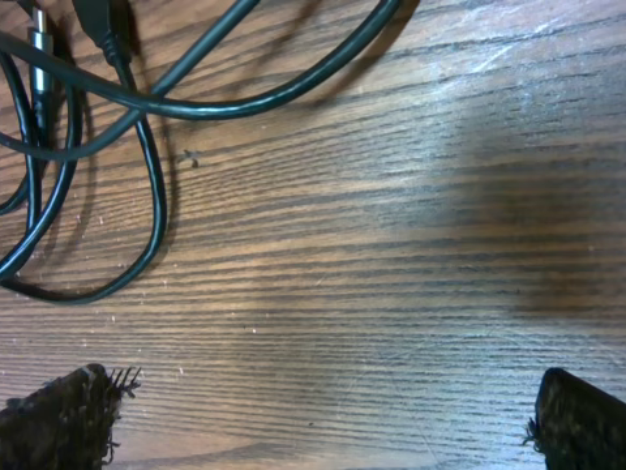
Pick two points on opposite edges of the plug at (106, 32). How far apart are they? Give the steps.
Real size ≈ 1.6 cm
Edges: (85, 32), (131, 32)
Size in the image = 131 − 85 = 46 px
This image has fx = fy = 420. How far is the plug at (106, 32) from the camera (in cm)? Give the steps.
Depth = focal length × real size / size in the image = 420 × 1.6 / 46 = 14.6 cm
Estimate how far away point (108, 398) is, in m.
0.093
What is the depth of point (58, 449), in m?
0.077
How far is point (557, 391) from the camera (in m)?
0.087
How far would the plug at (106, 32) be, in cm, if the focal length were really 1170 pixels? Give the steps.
Depth = focal length × real size / size in the image = 1170 × 1.6 / 46 = 40.7 cm
